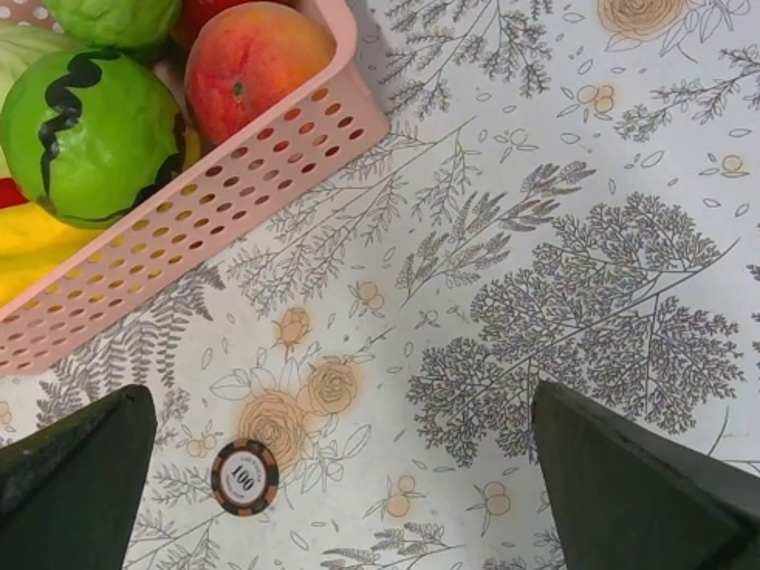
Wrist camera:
Input: If the robot picked up the loose chip, which horizontal direction would it need to carry it to reach the food?
Output: Left.
Input: which way would the basket @ (194, 217) have to go, left or right, to be in the middle of the frame horizontally?
Output: Right.
Input: Tell me whether the food needs to go down or up in the image to reach the loose chip.
Output: Down.
Input: Starting from the basket @ (194, 217), which way in the image do you go to reach the loose chip: up or down?
Output: Down.
